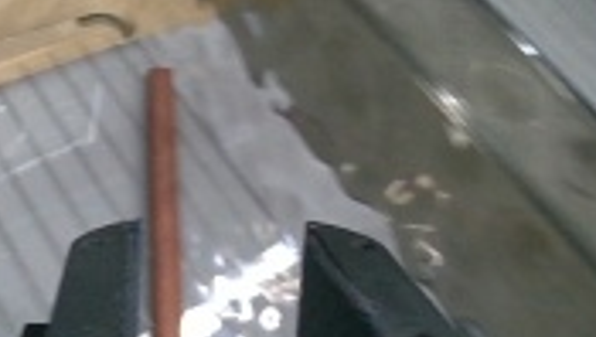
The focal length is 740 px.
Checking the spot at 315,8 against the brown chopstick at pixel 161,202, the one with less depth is the spot at 315,8.
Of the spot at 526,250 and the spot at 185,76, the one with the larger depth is the spot at 185,76.
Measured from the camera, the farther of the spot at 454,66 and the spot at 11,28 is the spot at 11,28.
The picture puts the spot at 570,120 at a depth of 162 mm.
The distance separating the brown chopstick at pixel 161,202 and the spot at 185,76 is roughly 44 mm.
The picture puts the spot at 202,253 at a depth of 198 mm.
